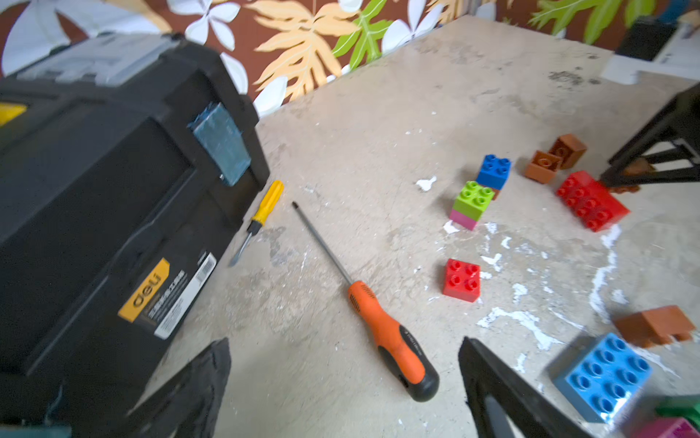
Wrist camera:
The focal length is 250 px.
The red cube seen at (463,274) is where the blue cube seen at (609,375) has to end up. Which way does it move, left or right?
=> left
Hey, is the orange-handled screwdriver seen at (402,353) off to the right of your fingertips?
=> Yes
To place the black toolbox seen at (122,213) at the horizontal centre of the image, should we move it left or right?
=> right
Up or down in the image: which way must the red cube seen at (463,274) move to reach the orange-handled screwdriver seen at (402,353)?
=> down
